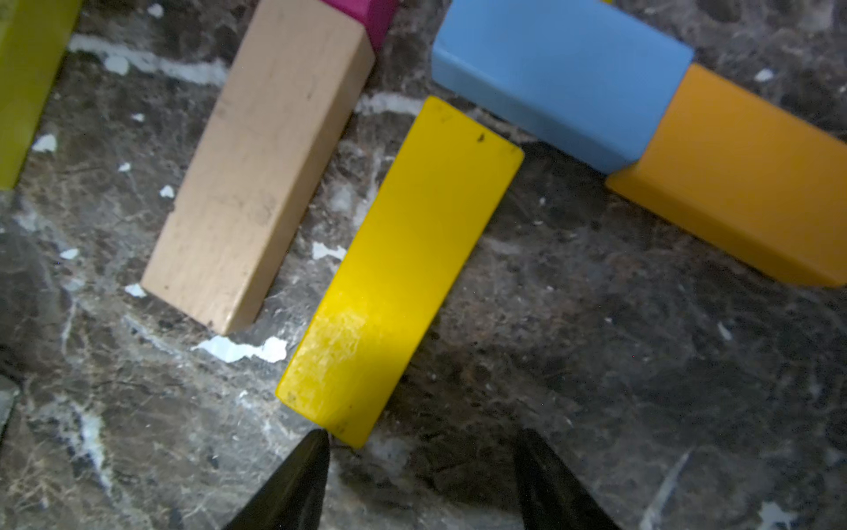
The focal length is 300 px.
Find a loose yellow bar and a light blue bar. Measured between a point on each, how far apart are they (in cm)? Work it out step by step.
Loose yellow bar: pixel (403, 270), depth ≈ 8.1 cm
Light blue bar: pixel (563, 77), depth ≈ 7.6 cm
Gap in the image plane ≈ 6.1 cm
Depth gap = 8.1 - 7.6 = 0.5 cm
Straight-line distance = √(gap in the image plane² + depth gap²) = √(6.1² + 0.5²) = 6.1 cm
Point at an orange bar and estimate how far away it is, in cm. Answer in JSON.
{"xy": [743, 183], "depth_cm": 7.5}
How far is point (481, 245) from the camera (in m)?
0.094
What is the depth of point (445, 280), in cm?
8.1
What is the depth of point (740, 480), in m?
0.094
